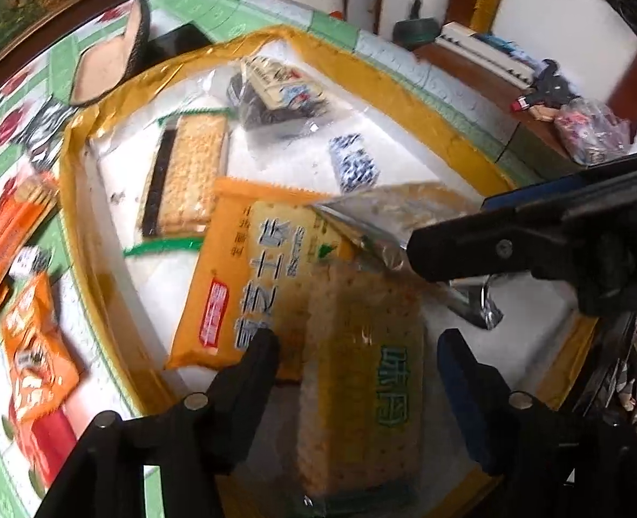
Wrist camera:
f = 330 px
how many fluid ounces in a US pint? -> 16 fl oz
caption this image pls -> Black gripper fingers reach over a gold-rimmed tray holding several wrapped snacks, including crackers and an orange packet.
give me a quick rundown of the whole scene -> A white tray with a gold rim sits on a green and white patterned surface, with packaged crackers and other wrapped snacks inside. More orange and red wrappers lie to the left of the tray, and assorted clutter sits on a brown surface at the upper right. Black gripper parts come in from the bottom and right.
Which sits further from the lens, the small blue-white candy at (x=353, y=161) or the surface at (x=229, y=416)? Return JSON. -> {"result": "small blue-white candy at (x=353, y=161)"}
Give me the depth of the spot at (x=280, y=96). Give it in cm. Return JSON. -> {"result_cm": 17.4}
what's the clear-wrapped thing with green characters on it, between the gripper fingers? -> a pack of crackers
Please tell me the depth of the spot at (x=113, y=58) as seen from the camera. Give it in cm. Return JSON. -> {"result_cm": 28.2}
Judging by depth only, is the green-labelled cracker pack at (x=361, y=398) nearer to the viewer than the orange biscuit pack at (x=248, y=274)? Return JSON. -> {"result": true}
